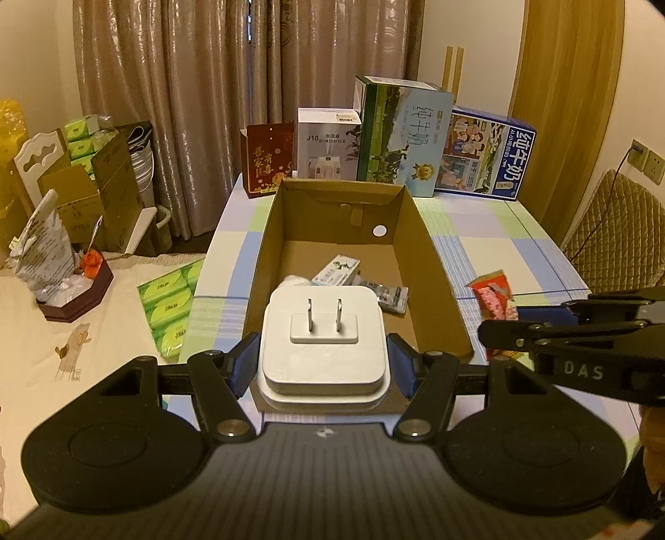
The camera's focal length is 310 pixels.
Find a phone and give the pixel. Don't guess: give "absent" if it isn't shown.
absent

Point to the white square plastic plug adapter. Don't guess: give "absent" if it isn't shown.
<323, 351>

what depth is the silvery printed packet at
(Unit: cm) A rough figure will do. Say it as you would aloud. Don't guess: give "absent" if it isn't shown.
Forty-five centimetres

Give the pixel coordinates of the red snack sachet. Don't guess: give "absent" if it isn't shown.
<492, 295>

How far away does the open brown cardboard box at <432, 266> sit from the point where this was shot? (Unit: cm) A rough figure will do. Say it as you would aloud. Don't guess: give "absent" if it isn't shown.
Thirty-seven centimetres

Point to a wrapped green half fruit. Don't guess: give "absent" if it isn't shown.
absent

